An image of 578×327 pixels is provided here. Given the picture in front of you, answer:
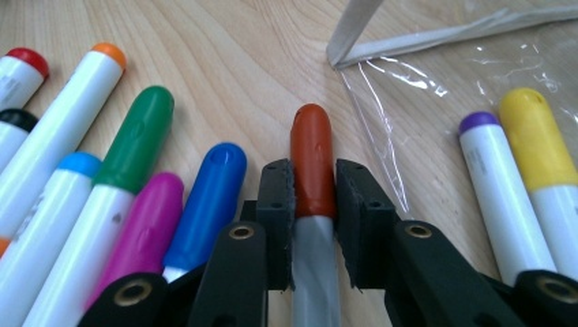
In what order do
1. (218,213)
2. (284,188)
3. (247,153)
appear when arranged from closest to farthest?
(284,188)
(218,213)
(247,153)

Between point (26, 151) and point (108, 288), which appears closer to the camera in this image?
point (108, 288)

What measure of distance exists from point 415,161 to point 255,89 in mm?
77

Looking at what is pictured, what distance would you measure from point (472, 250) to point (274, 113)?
94 millimetres

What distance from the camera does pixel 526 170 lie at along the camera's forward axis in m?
0.109

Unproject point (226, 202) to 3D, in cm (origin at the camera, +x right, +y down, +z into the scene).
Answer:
(-2.1, 1.3, 10.0)

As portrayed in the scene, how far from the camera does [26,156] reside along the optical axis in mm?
104

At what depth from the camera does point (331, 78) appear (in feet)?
0.469

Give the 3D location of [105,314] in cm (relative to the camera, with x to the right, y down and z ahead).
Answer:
(-3.0, 2.5, 4.8)

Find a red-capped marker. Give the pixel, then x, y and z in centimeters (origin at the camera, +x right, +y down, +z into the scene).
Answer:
[311, 139], at (0.8, -0.8, 9.8)

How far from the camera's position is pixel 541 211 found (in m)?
0.102

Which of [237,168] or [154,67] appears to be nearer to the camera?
[237,168]

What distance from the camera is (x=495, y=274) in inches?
4.05

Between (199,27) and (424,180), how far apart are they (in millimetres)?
135

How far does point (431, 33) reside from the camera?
151mm

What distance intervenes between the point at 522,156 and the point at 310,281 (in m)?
0.097

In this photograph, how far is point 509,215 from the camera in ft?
0.330

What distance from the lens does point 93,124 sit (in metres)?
0.127
